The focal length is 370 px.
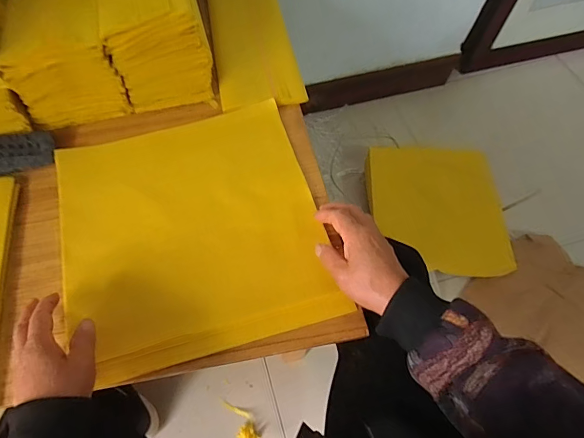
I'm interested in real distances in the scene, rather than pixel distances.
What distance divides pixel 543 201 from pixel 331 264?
138.9 cm

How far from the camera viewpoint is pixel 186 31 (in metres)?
0.456

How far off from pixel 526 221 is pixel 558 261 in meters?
0.698

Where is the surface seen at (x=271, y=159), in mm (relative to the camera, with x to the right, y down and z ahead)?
(-30, -79, 491)

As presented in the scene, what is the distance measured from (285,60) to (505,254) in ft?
2.183

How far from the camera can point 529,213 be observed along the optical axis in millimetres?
1538

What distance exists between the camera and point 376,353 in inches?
16.31

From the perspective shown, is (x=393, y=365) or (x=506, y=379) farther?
(x=393, y=365)

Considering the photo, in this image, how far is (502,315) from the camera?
882 mm

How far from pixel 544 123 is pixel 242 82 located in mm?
1172

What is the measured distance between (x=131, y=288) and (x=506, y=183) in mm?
1510

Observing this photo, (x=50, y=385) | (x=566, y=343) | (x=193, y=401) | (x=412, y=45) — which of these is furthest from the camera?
(x=412, y=45)

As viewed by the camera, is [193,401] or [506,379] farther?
[193,401]

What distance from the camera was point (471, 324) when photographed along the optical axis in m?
0.328

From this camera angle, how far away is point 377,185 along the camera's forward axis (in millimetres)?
1040

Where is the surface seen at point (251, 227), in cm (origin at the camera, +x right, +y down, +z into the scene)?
(-5.3, 1.1, 45.7)

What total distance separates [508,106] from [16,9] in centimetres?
142.1

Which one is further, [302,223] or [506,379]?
[302,223]

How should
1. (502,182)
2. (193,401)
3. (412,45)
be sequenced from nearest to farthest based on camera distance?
(193,401), (412,45), (502,182)

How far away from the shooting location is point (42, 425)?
268 millimetres

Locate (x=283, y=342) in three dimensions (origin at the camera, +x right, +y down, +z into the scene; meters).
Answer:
(-0.011, 0.136, 0.412)

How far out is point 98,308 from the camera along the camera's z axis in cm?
40.0

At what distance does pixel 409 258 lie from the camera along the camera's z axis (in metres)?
0.506
